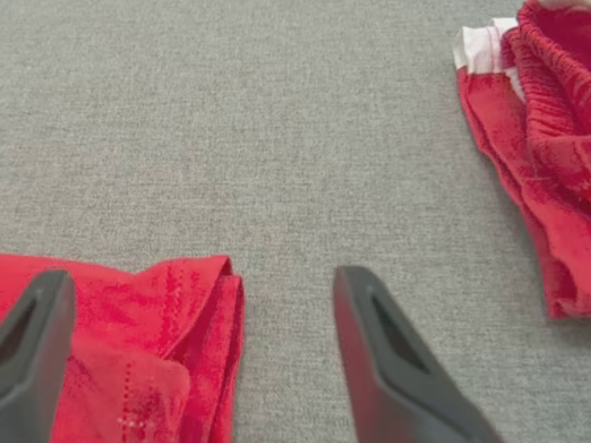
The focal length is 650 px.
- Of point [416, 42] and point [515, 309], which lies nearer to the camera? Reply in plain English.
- I'd say point [515, 309].
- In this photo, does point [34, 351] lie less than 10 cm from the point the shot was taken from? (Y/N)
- Y
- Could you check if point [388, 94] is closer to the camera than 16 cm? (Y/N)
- N
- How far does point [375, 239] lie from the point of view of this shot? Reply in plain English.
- About 23.9 cm from the camera.
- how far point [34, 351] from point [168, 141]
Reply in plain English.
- roughly 19.6 cm
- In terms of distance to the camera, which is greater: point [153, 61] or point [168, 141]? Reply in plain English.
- Point [153, 61] is more distant.
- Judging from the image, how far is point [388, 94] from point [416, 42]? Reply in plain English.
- Looks like 4.5 cm.
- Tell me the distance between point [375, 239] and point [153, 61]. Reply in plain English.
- Somewhere around 14.7 cm.
